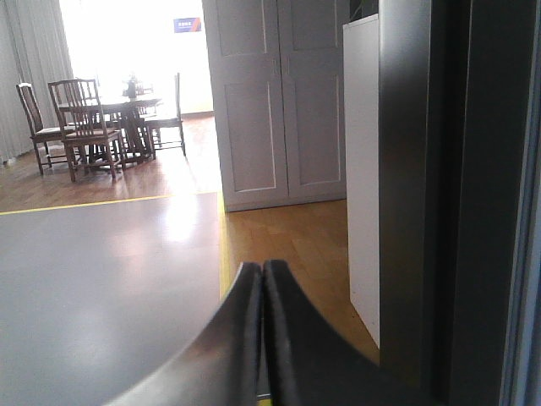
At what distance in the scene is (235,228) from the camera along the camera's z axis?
2360mm

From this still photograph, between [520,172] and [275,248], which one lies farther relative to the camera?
[275,248]

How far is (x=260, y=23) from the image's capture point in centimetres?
229.7

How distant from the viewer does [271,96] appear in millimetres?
2433

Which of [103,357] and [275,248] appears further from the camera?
[275,248]

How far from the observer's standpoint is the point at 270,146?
2.53 metres

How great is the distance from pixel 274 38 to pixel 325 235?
1.13m

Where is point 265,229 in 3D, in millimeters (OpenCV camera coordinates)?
(34, 245, 2344)

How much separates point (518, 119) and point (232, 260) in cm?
181.1

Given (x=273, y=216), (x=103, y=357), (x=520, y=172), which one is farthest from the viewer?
(x=273, y=216)

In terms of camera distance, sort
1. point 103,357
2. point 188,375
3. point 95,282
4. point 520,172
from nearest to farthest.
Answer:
point 188,375 < point 520,172 < point 103,357 < point 95,282

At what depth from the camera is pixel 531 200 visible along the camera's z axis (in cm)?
27.8

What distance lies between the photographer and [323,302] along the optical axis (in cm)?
166.8

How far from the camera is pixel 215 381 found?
0.06 meters

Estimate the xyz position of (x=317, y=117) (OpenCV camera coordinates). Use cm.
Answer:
(35.4, -41.4, 251.0)

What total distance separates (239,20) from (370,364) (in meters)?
2.40

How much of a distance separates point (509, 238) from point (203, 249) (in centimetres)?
192.5

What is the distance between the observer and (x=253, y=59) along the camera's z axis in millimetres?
2349

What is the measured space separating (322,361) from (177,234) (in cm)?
234.9

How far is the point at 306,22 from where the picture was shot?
2.33 metres

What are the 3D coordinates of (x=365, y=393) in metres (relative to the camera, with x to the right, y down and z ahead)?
(0.015, 0.029, 0.058)

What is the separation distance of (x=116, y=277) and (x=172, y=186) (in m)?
1.40

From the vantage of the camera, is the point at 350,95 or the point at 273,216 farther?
the point at 273,216
